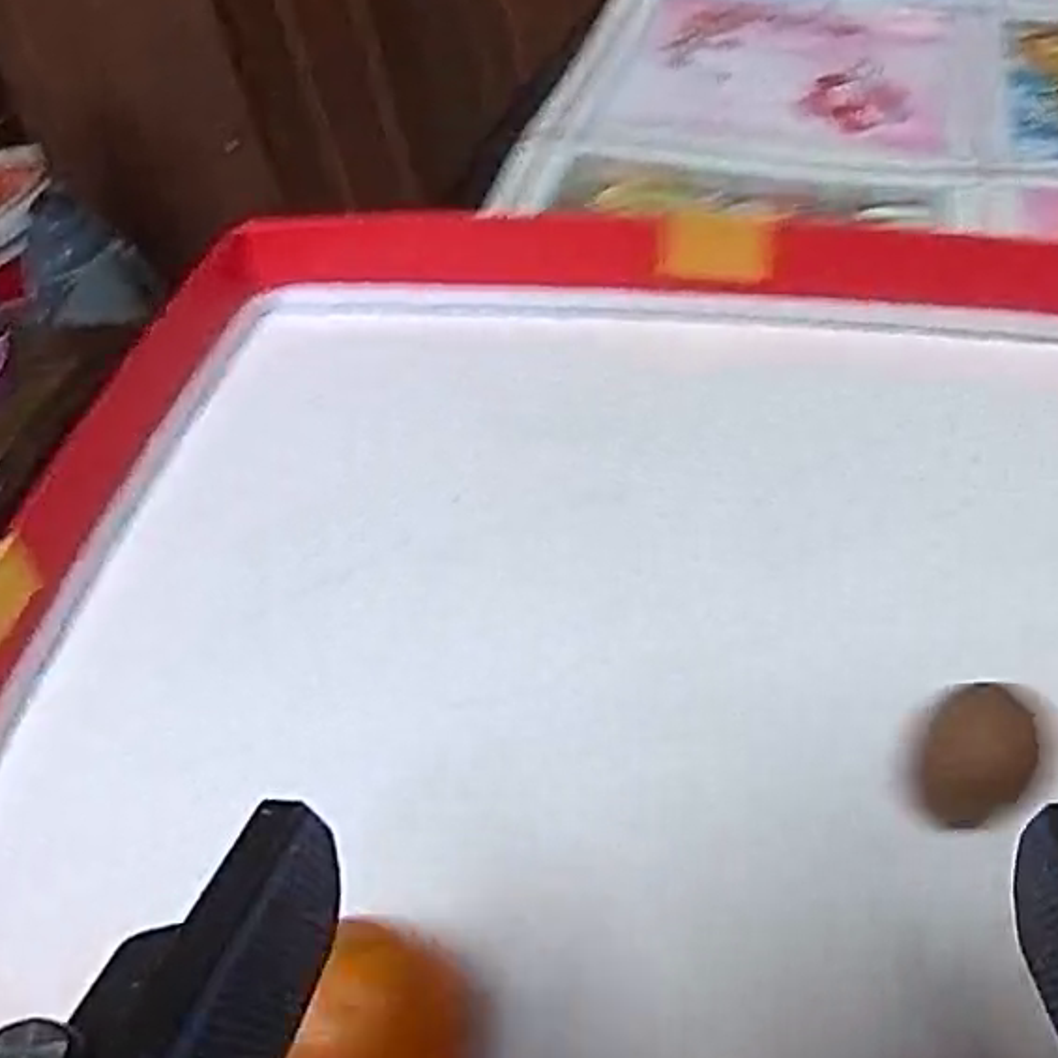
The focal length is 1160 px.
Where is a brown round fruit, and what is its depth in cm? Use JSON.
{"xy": [985, 736], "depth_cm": 18.0}
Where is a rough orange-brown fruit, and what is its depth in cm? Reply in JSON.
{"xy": [382, 1049], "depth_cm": 14.6}
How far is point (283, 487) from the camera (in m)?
0.262
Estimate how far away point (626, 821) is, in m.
0.194
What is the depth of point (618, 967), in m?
0.175
